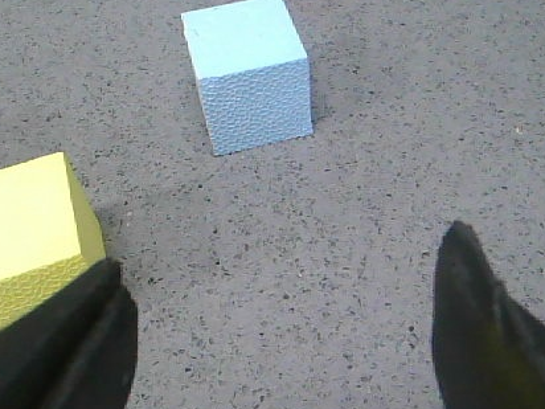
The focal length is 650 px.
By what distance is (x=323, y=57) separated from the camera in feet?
1.390

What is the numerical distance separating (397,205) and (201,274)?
0.108 m

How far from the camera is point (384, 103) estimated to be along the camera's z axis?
0.392m

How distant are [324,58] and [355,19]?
0.046m

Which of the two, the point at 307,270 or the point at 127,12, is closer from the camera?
the point at 307,270

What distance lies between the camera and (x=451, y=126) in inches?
14.78

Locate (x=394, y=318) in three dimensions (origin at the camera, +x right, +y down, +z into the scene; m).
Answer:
(0.057, 0.053, 0.305)

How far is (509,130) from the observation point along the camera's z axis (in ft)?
1.214

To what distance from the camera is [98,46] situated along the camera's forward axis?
1.478ft

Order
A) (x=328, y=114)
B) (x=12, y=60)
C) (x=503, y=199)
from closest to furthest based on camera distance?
1. (x=503, y=199)
2. (x=328, y=114)
3. (x=12, y=60)

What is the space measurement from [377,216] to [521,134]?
102 millimetres

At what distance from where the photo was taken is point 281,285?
12.65 inches

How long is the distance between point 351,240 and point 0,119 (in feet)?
0.771

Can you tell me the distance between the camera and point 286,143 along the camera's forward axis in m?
0.380

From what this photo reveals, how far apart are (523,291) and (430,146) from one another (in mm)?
100

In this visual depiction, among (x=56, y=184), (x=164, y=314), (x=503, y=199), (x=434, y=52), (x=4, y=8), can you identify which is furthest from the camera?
(x=4, y=8)

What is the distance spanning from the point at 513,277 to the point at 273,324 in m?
0.117

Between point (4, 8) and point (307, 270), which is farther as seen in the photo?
point (4, 8)

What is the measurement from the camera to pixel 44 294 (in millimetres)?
281

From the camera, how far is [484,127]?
37.2 cm

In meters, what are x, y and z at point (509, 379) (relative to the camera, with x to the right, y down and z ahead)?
(0.031, 0.023, 0.087)

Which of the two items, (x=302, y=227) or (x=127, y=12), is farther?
(x=127, y=12)

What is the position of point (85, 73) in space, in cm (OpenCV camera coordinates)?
(-12.4, -8.7, 43.4)
